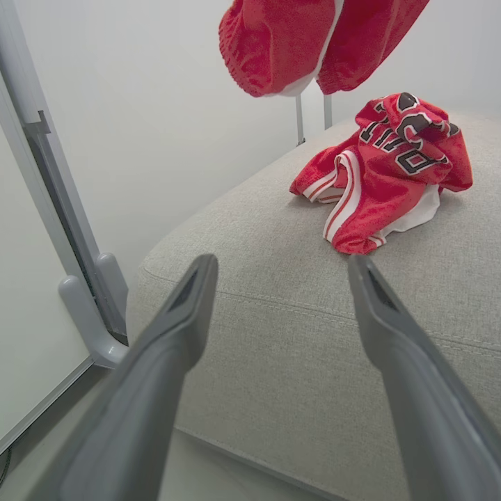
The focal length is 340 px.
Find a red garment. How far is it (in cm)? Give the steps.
Location: (385, 172)
Edges: (328, 217), (448, 121)
Size in pixels = √((448 − 328)² + (217 − 121)²) = 154 px
Real size ≈ 13.7 cm
Distance from the camera = focal length × real size ÷ size in pixels = 340 × 13.7 ÷ 154 = 30.2 cm
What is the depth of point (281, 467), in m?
0.373
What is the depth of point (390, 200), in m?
0.326
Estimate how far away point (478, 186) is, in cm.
41.4
